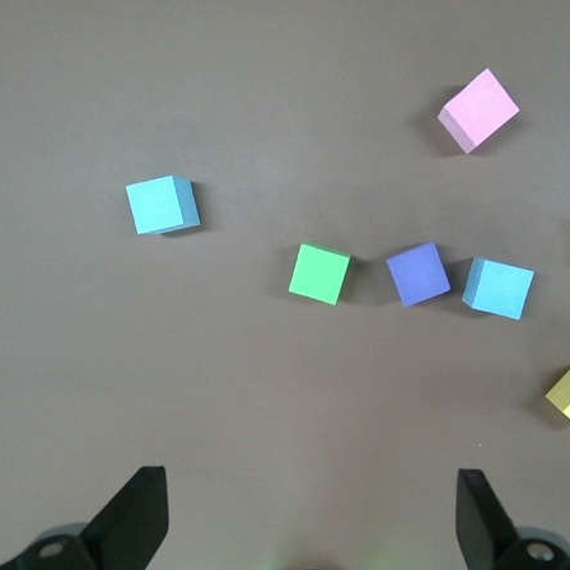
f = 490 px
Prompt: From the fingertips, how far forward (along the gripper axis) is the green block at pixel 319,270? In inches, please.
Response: About 17.1 inches.

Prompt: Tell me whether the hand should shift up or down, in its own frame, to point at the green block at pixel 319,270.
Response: Up.

